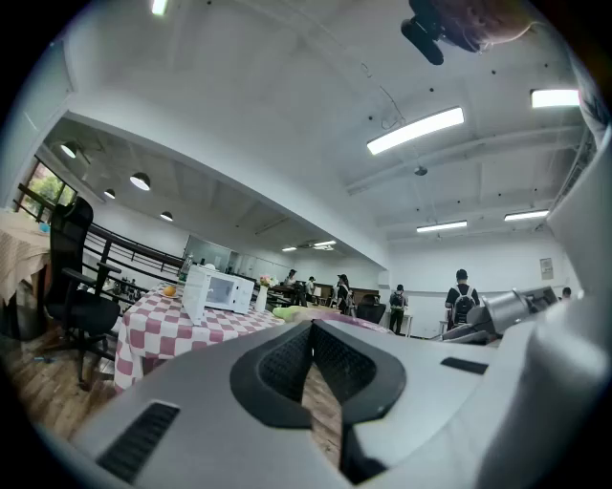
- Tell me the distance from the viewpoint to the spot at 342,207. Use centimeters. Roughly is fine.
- Approx. 310 centimeters
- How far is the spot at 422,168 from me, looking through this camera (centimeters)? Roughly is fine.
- Approx. 161 centimeters
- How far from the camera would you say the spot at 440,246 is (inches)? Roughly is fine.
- Approx. 137 inches
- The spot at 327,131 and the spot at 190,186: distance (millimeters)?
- Approx. 4493 millimeters
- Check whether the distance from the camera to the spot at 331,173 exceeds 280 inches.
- No
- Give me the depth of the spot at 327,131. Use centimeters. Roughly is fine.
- Approx. 209 centimeters
